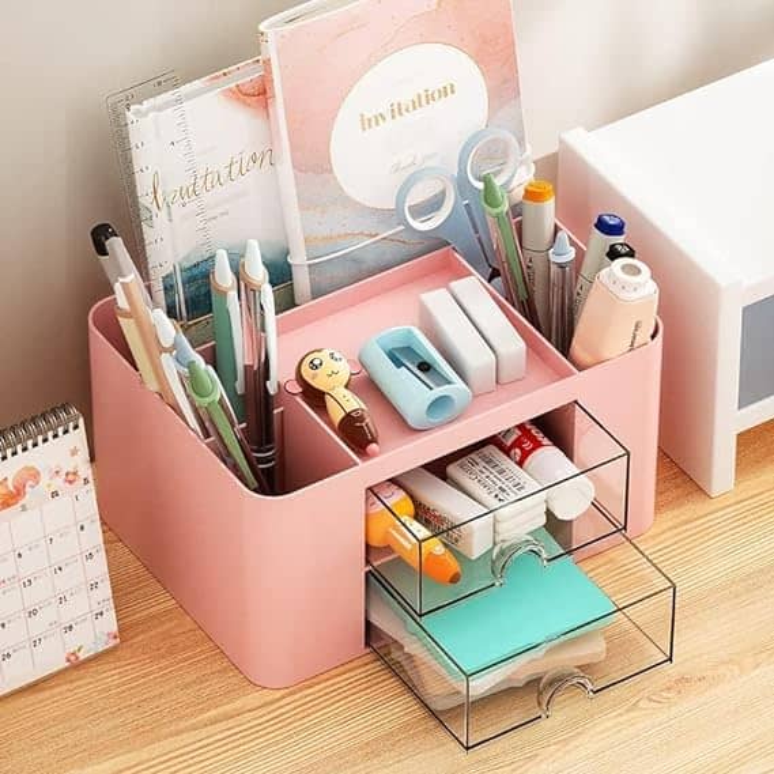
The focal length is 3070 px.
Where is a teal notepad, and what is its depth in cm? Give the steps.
Position in the image: (516, 612)
Endpoints: (410, 631), (597, 588)
Apparent size = sqrt((597 - 410)^2 + (631 - 588)^2) = 192 px
Actual size: about 9.1 cm
Depth = focal length * actual size / apparent size = 3070 * 9.1 / 192 = 145.5 cm
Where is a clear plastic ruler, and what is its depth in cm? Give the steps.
Position in the image: (142, 176)
Endpoints: (142, 83), (182, 320)
Apparent size = sqrt((182 - 142)^2 + (320 - 83)^2) = 240 px
Actual size: about 11.5 cm
Depth = focal length * actual size / apparent size = 3070 * 11.5 / 240 = 147.1 cm
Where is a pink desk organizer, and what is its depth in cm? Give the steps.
Position in the image: (318, 527)
Endpoints: (123, 539), (657, 359)
Apparent size = sqrt((657 - 123)^2 + (539 - 359)^2) = 564 px
Actual size: about 26.8 cm
Depth = focal length * actual size / apparent size = 3070 * 26.8 / 564 = 145.9 cm
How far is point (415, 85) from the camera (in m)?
1.500
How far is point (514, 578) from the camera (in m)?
1.465
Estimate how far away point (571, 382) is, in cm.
146.5
